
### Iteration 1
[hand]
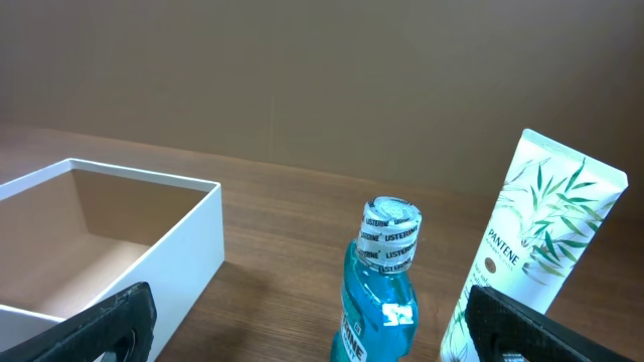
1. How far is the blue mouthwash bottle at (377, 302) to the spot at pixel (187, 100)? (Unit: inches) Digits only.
23.1
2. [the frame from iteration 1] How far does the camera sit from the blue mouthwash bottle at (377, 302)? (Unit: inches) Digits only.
6.8
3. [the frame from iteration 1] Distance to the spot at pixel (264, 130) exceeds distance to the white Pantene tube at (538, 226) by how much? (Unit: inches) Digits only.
17.4

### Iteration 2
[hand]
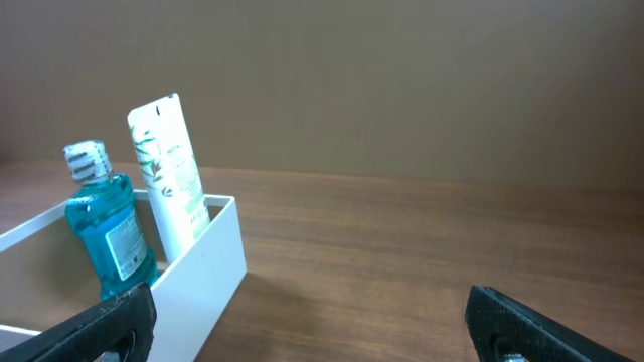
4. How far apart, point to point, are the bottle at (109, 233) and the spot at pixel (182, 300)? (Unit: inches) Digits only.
4.0
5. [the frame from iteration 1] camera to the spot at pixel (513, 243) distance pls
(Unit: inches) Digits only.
7.9
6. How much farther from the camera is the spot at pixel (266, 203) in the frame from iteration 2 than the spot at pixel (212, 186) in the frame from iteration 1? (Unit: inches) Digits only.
8.2
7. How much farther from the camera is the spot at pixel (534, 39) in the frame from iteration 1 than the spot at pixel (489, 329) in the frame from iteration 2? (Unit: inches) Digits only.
15.6
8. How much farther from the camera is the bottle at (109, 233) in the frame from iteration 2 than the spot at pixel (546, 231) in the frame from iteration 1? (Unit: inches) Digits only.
4.6
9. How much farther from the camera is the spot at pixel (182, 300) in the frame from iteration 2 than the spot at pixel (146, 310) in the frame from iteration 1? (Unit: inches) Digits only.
6.7
